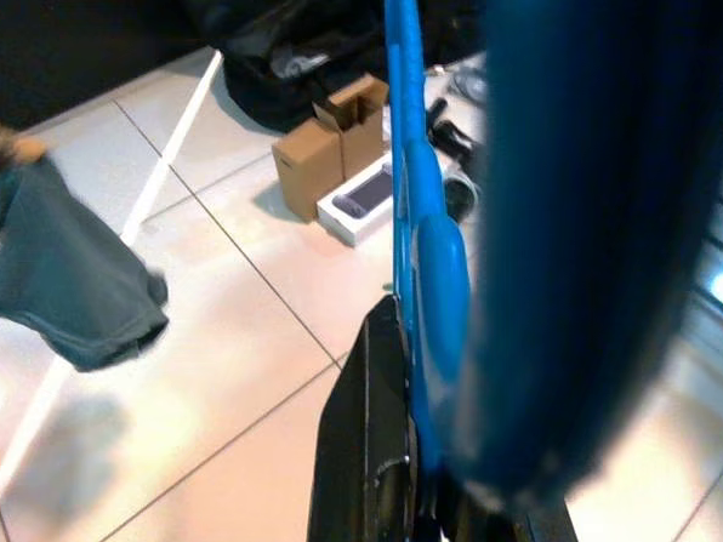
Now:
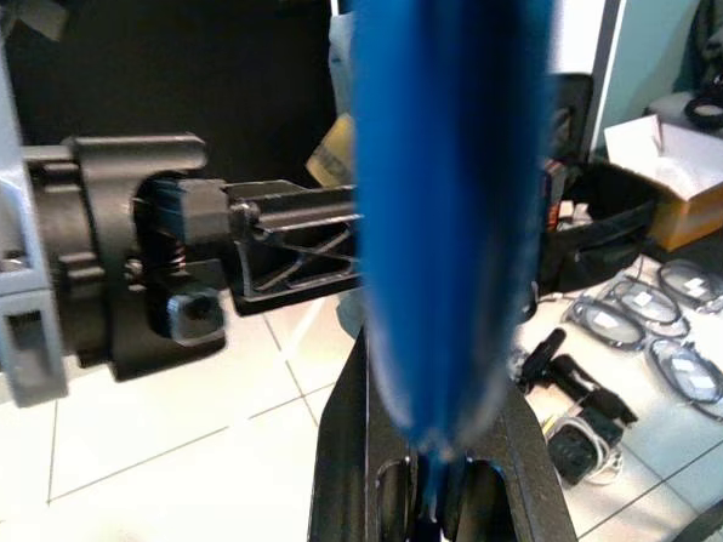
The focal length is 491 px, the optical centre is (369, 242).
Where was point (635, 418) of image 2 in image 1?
hidden
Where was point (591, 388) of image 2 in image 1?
[469, 146]
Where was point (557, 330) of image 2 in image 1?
[439, 100]
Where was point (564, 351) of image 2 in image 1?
[445, 117]
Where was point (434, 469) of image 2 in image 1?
moved
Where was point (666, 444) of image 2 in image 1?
hidden
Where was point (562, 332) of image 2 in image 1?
[443, 102]
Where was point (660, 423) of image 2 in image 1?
hidden
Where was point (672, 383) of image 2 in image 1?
hidden
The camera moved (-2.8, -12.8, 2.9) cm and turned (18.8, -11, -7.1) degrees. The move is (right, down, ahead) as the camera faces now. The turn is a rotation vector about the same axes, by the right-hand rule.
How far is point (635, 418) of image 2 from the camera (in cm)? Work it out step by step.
Match in image 1: hidden, so can't triangulate
Depth by eye ≈ 98.0 cm
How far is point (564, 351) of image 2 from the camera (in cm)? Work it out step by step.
Match in image 1: (445, 117)
Lens distortion: small
Without the rotation = (445, 117) rotated by (-18.8, 11, 7.1) degrees = (548, 295)
Disparity in y = 295 - 351 = -56 px
Pixels from centre = 295 - 242 = 53 px
Depth = (focal length · move down - pixels from centre · move ahead) / disparity = (491 · (-12.8) - 53 · 2.9) / (-56) = (-6284.8 - 153.7) / (-56) = -6438.5 / (-56) = 115.0 cm
